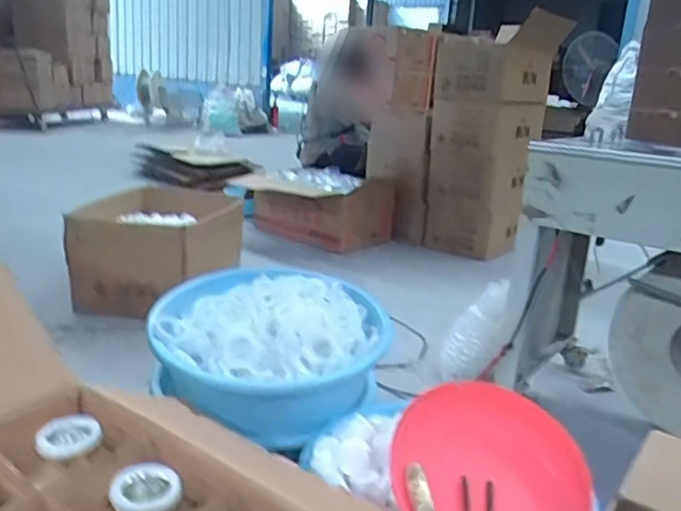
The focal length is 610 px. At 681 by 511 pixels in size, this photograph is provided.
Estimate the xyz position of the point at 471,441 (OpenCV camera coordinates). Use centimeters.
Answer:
(15.7, 22.2, 73.0)

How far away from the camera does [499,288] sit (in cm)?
174.0

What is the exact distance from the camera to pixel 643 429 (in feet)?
5.49

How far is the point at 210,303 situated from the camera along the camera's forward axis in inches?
38.61

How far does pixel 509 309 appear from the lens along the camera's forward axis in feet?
5.62

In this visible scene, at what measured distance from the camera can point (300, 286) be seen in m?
1.02

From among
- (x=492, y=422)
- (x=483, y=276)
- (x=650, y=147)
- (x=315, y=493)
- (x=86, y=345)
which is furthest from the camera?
(x=483, y=276)

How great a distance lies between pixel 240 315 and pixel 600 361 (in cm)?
138.9

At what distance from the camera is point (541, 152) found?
1419 millimetres

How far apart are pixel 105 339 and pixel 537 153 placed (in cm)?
136.3

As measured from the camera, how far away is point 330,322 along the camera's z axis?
0.94 meters

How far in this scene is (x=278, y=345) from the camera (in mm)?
915

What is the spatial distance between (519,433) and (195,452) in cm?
38.7

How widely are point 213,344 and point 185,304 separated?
0.373 ft

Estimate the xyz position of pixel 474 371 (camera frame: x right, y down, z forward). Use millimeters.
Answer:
(405, 353, 1852)

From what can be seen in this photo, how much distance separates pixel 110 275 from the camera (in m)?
2.05

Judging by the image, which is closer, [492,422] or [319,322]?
[492,422]

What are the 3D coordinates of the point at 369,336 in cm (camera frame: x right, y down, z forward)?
(4.4, 12.3, 92.6)

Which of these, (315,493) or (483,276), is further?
(483,276)

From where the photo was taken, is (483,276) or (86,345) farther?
(483,276)

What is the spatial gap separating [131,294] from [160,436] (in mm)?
1559

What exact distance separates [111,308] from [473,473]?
1679mm

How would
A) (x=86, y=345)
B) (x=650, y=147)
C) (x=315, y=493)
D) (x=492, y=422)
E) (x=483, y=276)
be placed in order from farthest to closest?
(x=483, y=276) > (x=86, y=345) > (x=650, y=147) > (x=492, y=422) > (x=315, y=493)
